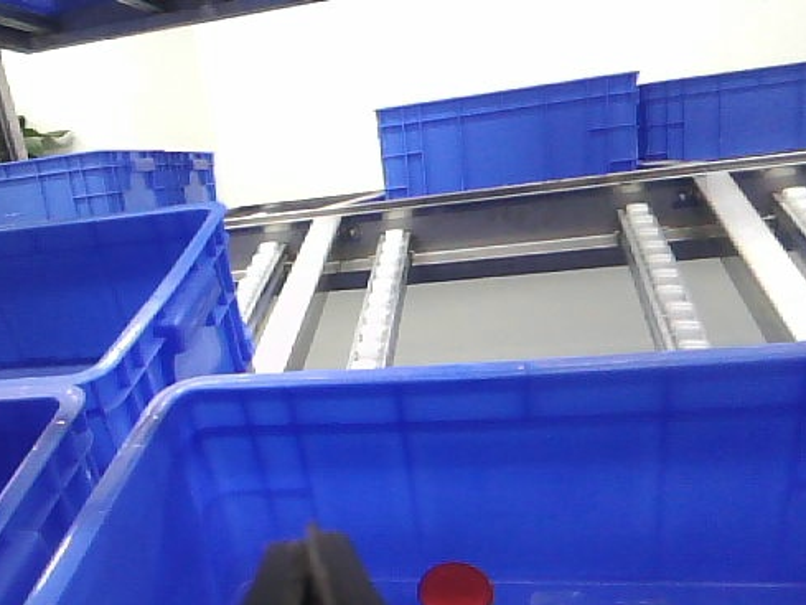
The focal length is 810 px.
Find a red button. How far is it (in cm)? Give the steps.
Location: (455, 592)
Edges: (419, 593), (492, 593)
Size in pixels = 492 − 419 = 73 px
Physical size ≈ 3.7 cm
Depth = focal length × physical size ÷ size in pixels = 810 × 3.7 ÷ 73 = 41.1 cm
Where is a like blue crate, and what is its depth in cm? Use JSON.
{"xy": [116, 305], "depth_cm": 85.3}
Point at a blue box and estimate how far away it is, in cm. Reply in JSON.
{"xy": [93, 182], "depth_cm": 157.1}
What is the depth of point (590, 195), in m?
1.05
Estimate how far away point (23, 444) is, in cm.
53.5
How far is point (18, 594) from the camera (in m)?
0.41
